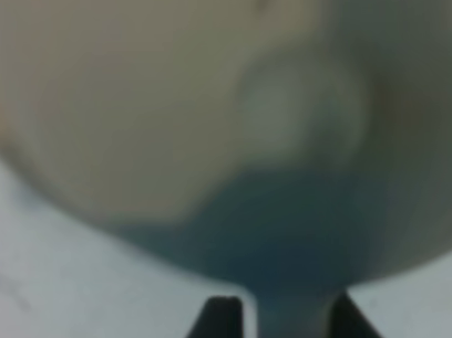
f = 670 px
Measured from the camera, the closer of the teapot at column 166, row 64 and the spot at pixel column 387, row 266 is the teapot at column 166, row 64.
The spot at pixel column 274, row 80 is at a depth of 14.2 centimetres.
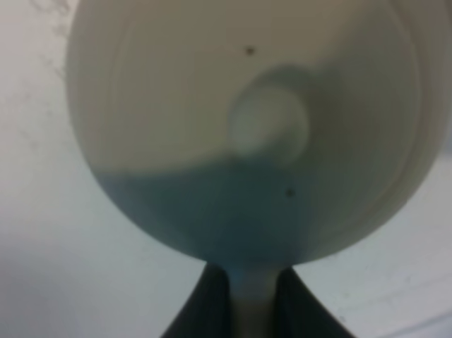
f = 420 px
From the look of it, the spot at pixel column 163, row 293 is 19.7 centimetres from the camera.
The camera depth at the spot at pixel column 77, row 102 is 14.6 centimetres.
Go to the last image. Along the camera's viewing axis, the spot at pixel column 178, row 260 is 18.6 centimetres out.
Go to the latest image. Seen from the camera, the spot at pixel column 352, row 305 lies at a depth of 19.9 centimetres.
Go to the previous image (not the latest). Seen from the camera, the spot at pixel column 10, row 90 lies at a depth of 13.9 centimetres.
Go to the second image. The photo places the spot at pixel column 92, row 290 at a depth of 19.6 centimetres.
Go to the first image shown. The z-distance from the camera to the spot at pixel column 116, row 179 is 14.8 centimetres.
